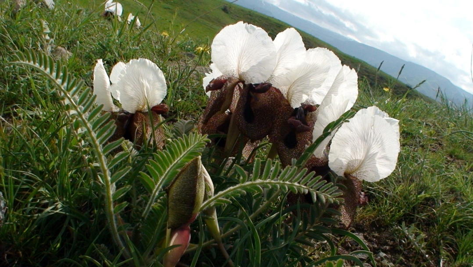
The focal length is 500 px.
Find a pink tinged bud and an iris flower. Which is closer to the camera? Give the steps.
Pink tinged bud: at (186, 194), depth ≈ 33.6 cm
Iris flower: at (363, 155), depth ≈ 41.2 cm
Depths: 33.6 < 41.2
Closer to the camera: pink tinged bud
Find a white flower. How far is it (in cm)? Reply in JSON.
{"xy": [335, 104], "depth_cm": 40.8}
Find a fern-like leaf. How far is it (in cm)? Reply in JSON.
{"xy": [83, 119], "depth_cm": 32.9}
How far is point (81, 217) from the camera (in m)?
0.429
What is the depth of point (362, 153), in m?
0.410
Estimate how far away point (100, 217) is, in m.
0.435
